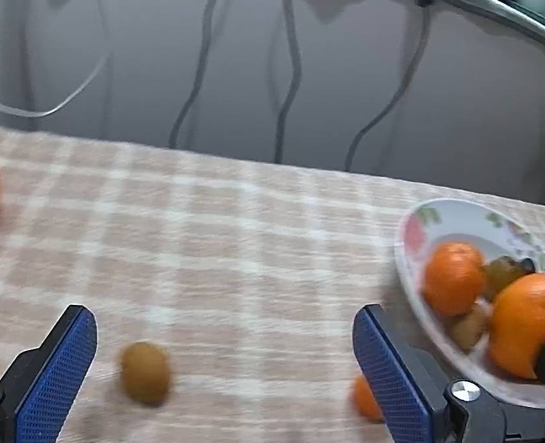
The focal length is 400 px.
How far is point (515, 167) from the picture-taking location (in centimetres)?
59.3

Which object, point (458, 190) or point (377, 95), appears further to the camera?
point (377, 95)

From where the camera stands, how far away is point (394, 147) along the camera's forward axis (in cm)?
54.5

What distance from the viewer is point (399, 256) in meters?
0.23

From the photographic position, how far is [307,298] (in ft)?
0.76

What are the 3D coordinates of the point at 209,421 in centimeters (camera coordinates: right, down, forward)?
(-2.6, 9.0, 16.4)

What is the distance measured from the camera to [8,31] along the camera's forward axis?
0.34 metres

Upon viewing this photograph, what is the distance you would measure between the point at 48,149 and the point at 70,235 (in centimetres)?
9.9

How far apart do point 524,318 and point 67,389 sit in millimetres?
216

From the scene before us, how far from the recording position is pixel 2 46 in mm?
337

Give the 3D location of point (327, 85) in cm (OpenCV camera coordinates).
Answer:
(7.0, -16.6, 47.4)

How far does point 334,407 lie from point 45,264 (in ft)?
0.57

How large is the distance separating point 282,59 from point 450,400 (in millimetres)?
435

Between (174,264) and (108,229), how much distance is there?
0.05 m

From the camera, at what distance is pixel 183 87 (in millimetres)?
454

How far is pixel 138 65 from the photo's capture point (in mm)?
427

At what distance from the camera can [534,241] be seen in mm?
282

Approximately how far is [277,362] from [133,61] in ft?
1.25

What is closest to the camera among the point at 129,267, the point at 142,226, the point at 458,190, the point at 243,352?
the point at 243,352

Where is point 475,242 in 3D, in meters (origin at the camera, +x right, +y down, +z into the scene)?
(0.159, 0.018, 0.287)

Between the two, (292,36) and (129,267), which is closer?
(129,267)

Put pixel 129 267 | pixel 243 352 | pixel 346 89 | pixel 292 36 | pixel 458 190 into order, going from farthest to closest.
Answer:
1. pixel 346 89
2. pixel 292 36
3. pixel 458 190
4. pixel 129 267
5. pixel 243 352
